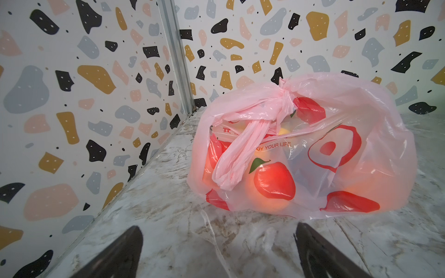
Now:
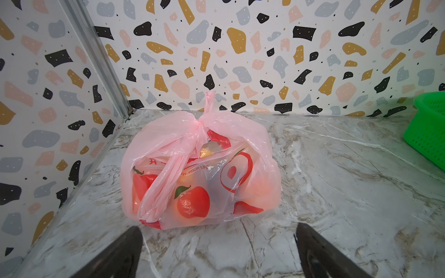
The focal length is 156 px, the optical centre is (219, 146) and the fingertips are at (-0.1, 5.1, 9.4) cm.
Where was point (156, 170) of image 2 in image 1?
[230, 139]
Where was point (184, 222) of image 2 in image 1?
[260, 204]
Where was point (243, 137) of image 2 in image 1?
[360, 89]
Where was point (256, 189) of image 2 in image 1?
[376, 166]
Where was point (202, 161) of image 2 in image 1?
[283, 136]
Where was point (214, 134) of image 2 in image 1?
[303, 102]
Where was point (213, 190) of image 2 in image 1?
[298, 171]
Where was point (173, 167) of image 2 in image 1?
[253, 133]
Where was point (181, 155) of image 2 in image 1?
[263, 119]
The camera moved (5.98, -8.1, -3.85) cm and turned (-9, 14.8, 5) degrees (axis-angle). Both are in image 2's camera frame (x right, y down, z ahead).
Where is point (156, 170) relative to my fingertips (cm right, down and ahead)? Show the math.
Same point in image 1: (230, 139)
Lens distortion: small
With the camera's turn undone = (230, 139) rotated by (9, -14.8, -5) degrees = (187, 114)
Shift in y = 114 - 170 = -56 px
Pixels from centre = 114 - 146 = -32 px
Depth = (focal length · move down - pixels from centre · move ahead) / shift = (156 · (-8.1) - (-32) · (-3.85)) / (-56) = (-1263.6 - 123.2) / (-56) = -1386.8 / (-56) = 24.8 cm
Right of the camera ≈ -10.0 cm
Down from the camera ≈ 3.5 cm
From the fingertips = (right, down, depth) - fingertips = (-10.0, 3.5, 24.8) - (-0.1, 5.1, 9.4) = (-9.9, -1.6, 15.4) cm
Would closing now pinch that exact spot? no
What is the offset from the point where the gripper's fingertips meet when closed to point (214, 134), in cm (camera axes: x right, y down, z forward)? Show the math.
Same point in image 1: (303, 102)
Lens distortion: small
With the camera's turn undone = (303, 102) rotated by (9, -14.8, -5) degrees = (255, 74)
Shift in y = 74 - 134 = -60 px
Pixels from centre = 74 - 146 = -72 px
Depth = (focal length · move down - pixels from centre · move ahead) / shift = (156 · (-8.1) - (-72) · (-3.85)) / (-60) = (-1263.6 - 277.2) / (-60) = -1540.8 / (-60) = 25.7 cm
Right of the camera ≈ -0.9 cm
Down from the camera ≈ -1.8 cm
From the fingertips = (right, down, depth) - fingertips = (-0.9, -1.8, 25.7) - (-0.1, 5.1, 9.4) = (-0.8, -6.9, 16.3) cm
Would closing now pinch that exact spot? no
